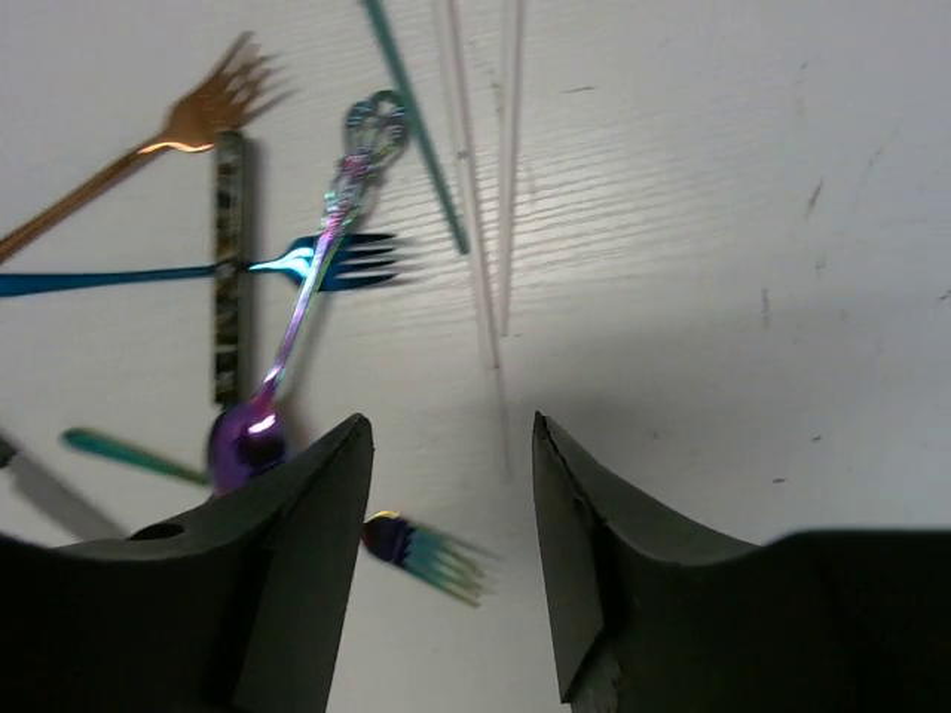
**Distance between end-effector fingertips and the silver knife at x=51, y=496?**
Distance is 24.7 cm.

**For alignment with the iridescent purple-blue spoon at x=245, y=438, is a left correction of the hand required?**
yes

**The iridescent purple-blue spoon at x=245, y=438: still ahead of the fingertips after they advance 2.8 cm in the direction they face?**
yes

